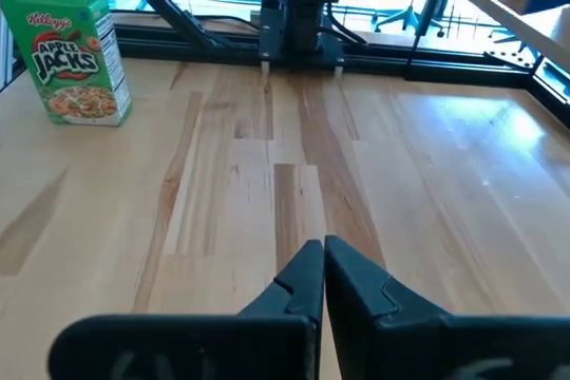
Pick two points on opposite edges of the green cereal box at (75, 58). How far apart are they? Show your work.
Real size ~ 8.2 cm
Opposite edges: (29, 69), (117, 49)
Size in the image = sqrt((117 - 29)**2 + (69 - 49)**2) = 90 px
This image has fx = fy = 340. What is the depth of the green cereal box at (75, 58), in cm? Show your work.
Distance from the camera = focal length * real size / size in the image = 340 * 8.2 / 90 = 31.0 cm
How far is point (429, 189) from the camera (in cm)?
34.7
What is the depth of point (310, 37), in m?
0.484
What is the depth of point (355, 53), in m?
0.536
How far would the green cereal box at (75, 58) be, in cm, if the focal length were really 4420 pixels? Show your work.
Distance from the camera = focal length * real size / size in the image = 4420 * 8.2 / 90 = 402.7 cm
